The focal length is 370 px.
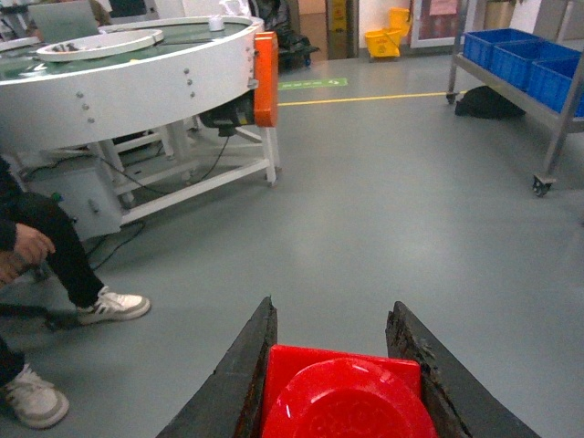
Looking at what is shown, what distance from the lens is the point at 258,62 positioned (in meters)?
1.699

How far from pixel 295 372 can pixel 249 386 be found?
0.62 inches

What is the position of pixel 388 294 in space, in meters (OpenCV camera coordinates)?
(0.348, 0.252, 1.406)

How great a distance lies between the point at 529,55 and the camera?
7.630ft

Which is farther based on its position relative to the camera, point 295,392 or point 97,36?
point 97,36

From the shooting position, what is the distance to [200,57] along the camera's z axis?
140.9cm

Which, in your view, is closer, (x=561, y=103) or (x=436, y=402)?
(x=436, y=402)

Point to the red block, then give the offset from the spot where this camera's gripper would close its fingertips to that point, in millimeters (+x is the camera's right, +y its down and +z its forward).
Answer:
(346, 395), offset (0, 7, -35)

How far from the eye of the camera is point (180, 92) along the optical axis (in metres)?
1.400

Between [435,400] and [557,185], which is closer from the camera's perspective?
[435,400]

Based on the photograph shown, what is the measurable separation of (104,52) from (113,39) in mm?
530

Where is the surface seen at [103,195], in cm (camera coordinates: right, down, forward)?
(-80.9, -13.9, 152.0)

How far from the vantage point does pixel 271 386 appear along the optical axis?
0.241ft

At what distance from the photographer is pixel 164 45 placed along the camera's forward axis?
1819 millimetres

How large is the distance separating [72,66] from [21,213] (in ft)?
2.796

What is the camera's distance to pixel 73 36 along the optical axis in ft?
7.057

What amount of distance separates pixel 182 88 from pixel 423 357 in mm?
1516

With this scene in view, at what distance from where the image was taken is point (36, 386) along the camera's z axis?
111.5 cm
